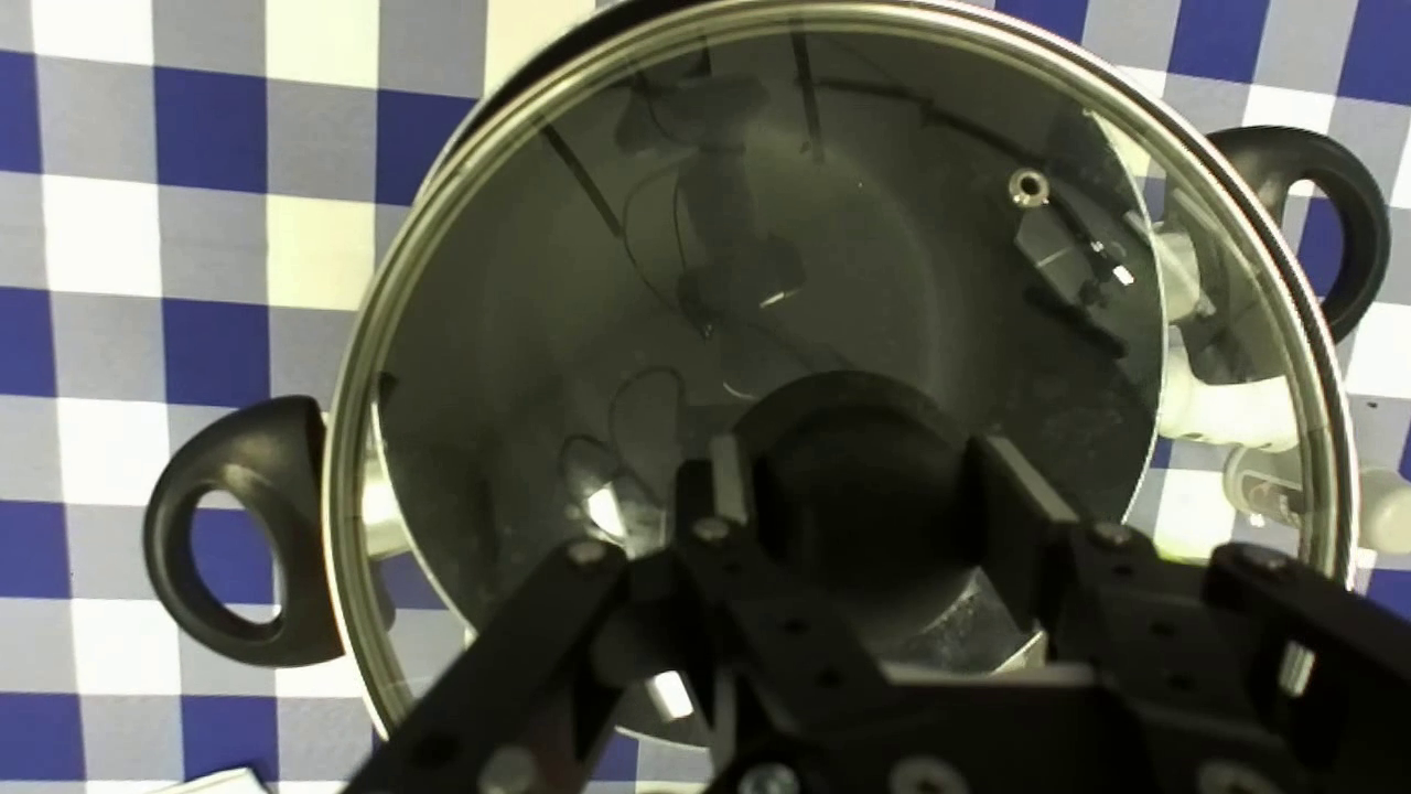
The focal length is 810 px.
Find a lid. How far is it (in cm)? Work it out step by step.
Position in the image: (776, 191)
Endpoints: (338, 395), (1285, 243)
Apparent span = sqrt((1285 - 338)^2 + (395 - 243)^2) = 959 px
Actual span: about 23.0 cm
Distance = focal length * actual span / apparent span = 810 * 23.0 / 959 = 19.4 cm
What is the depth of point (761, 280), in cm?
20.5
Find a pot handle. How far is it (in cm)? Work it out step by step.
Position in the image: (251, 459)
Endpoints: (228, 415), (248, 662)
Apparent span = sqrt((248 - 228)^2 + (662 - 415)^2) = 248 px
Actual span: about 7.6 cm
Distance = focal length * actual span / apparent span = 810 * 7.6 / 248 = 24.8 cm
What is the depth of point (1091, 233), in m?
0.20
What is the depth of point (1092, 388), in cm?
20.3
